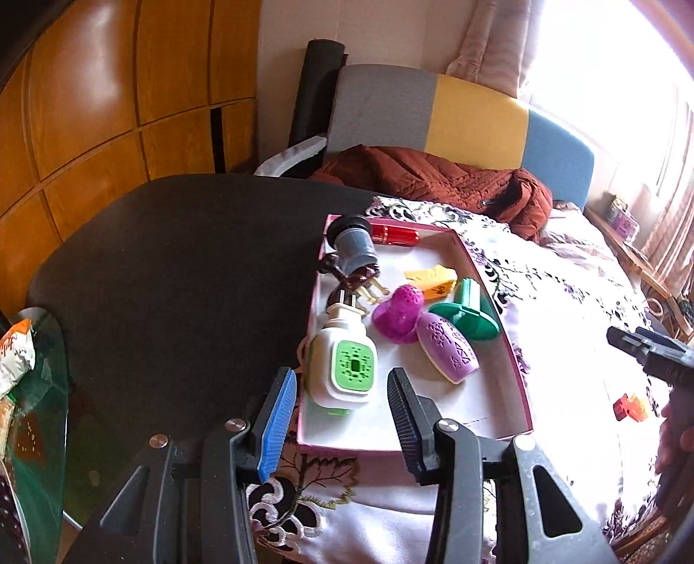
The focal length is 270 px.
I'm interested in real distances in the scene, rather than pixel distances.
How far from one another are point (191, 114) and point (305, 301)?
0.993m

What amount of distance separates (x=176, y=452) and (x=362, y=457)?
14.5 cm

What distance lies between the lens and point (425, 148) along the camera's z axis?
2.682 ft

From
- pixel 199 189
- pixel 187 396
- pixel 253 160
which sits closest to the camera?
pixel 187 396

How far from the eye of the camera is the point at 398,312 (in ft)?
0.786

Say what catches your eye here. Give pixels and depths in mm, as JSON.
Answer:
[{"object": "grey bottle", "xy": [354, 243], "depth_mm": 283}, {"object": "pink box lid", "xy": [516, 369], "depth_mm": 197}, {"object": "green ribbed spool", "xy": [466, 313], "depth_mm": 233}, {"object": "red tube", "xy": [397, 234], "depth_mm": 346}, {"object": "magenta knob", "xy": [399, 313], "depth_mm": 239}]

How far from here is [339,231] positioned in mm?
299

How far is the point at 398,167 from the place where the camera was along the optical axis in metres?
0.683

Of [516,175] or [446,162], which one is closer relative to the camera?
[516,175]

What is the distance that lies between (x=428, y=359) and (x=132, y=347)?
0.998 ft

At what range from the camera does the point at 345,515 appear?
14.1cm

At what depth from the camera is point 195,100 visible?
0.686 meters

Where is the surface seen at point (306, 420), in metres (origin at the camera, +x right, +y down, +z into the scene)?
(-0.026, 0.089, 0.189)

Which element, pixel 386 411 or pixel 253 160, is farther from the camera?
pixel 253 160

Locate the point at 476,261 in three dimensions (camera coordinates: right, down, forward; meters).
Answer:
(0.204, -0.062, 0.360)

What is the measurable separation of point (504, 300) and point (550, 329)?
8.1 centimetres

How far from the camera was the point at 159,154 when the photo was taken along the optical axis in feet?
2.162

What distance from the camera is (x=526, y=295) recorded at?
0.316 m
